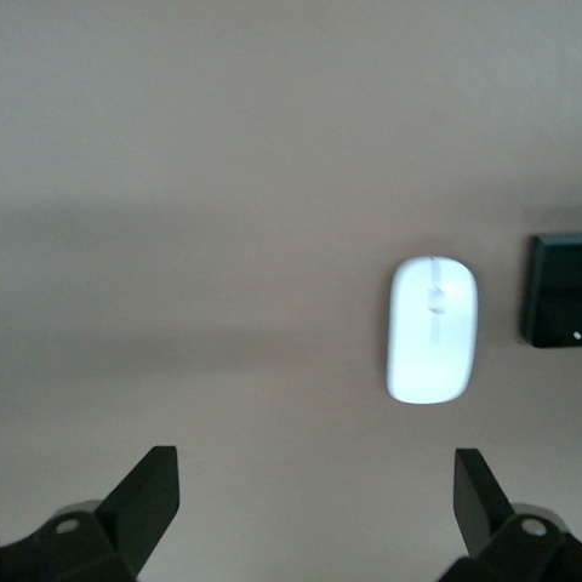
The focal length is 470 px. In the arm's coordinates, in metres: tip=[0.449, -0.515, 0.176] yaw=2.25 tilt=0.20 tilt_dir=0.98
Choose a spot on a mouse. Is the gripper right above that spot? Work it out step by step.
Mouse: pixel (434, 330)
Going straight down, the gripper lands at: (315, 311)
Error right in the image ~ 0.082 m
Error up in the image ~ -0.010 m
Image right, in the arm's axes = (cos(yaw), sin(yaw)) = (cos(2.25), sin(2.25)) = (-0.628, 0.778)
Image up, in the arm's axes = (-sin(yaw), cos(yaw)) = (-0.778, -0.628)
Move = error right * image right + error up * image up = 0.082 * (-0.628, 0.778) + (-0.010) * (-0.778, -0.628) = (-0.044, 0.070) m
Goal = tip + move = (0.449, -0.515) + (-0.044, 0.070) = (0.405, -0.445) m
Length of the move = sqrt((-0.044)**2 + 0.070**2) = 0.083 m
Lined up (within 0.02 m)? 0.083 >= 0.02, so no
